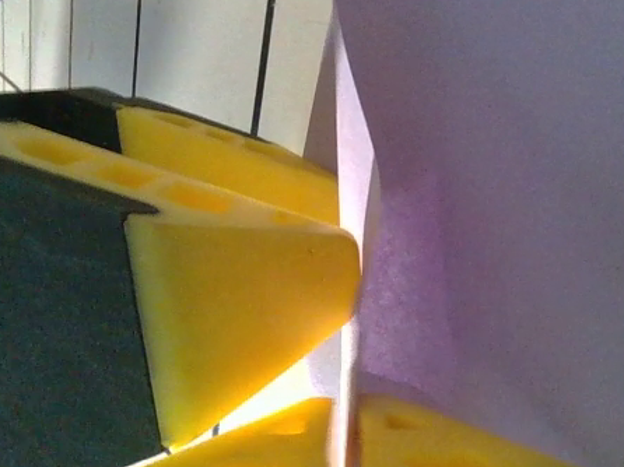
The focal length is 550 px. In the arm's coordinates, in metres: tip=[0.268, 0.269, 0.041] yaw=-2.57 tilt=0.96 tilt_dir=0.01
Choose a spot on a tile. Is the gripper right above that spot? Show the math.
Tile: pixel (202, 0)
Where the gripper would land: (459, 385)
Offset right in the picture ~ -0.099 m
Offset up in the picture ~ 0.109 m
Picture right, in the arm's axes = (cos(yaw), sin(yaw)) = (cos(-2.57), sin(-2.57)) = (-0.841, -0.541)
Picture up, in the arm's axes = (-sin(yaw), cos(yaw)) = (0.541, -0.841)
Move = offset right * picture right + offset up * picture up = -0.099 * (-0.841, -0.541) + 0.109 * (0.541, -0.841) = (0.142, -0.038) m
Target = tip + move = (0.268, 0.269) + (0.142, -0.038) = (0.410, 0.231) m
Distance to move = sqrt(0.142**2 + (-0.038)**2) = 0.147 m
Lined up (within 0.02 m)? 0.147 >= 0.02, so no
